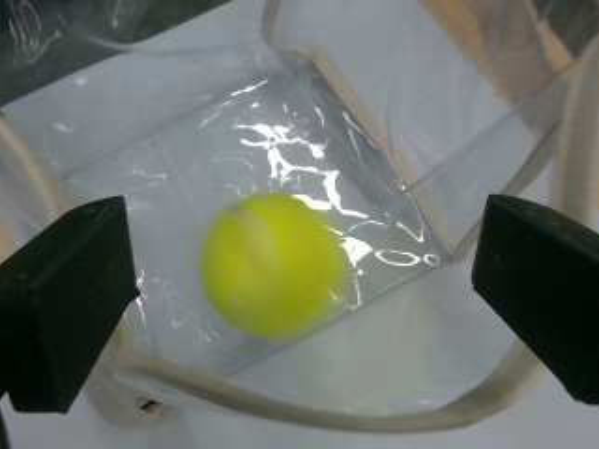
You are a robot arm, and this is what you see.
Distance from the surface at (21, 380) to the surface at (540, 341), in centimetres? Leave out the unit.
9.4
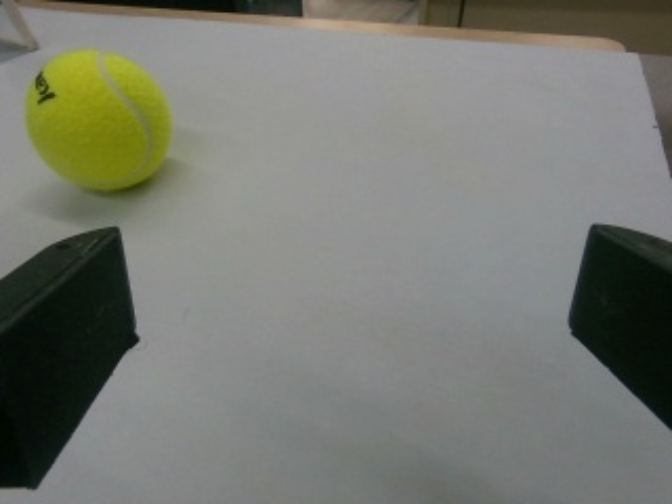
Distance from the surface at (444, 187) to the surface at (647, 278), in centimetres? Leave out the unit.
15.3
